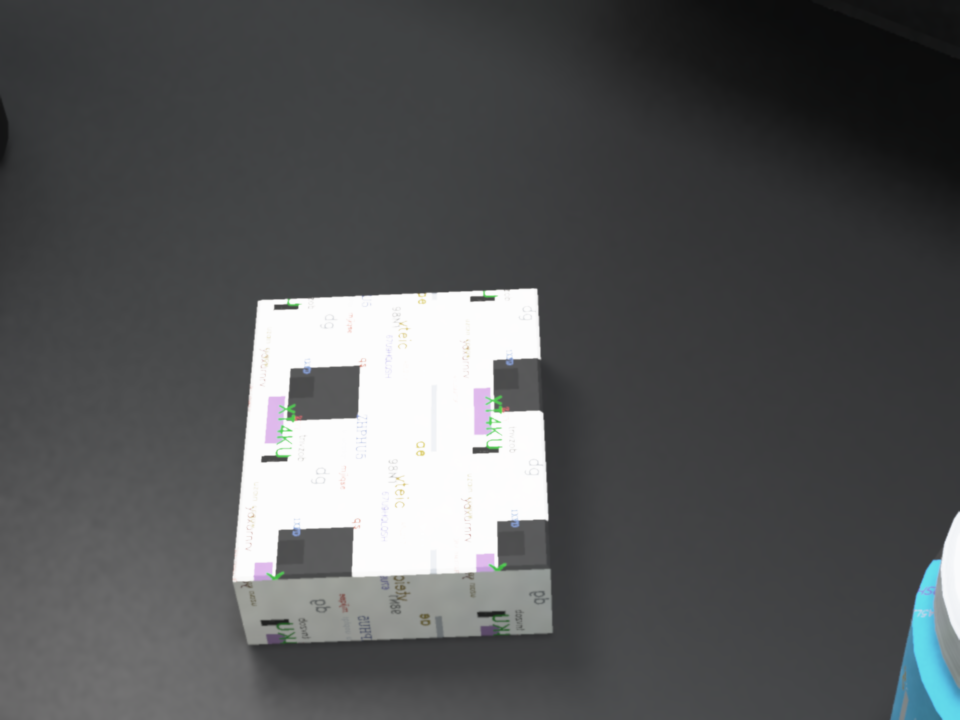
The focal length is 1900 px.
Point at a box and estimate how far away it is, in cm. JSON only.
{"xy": [394, 470], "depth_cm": 45.8}
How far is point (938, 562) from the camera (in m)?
0.37
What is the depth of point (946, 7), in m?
0.56
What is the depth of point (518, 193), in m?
0.56
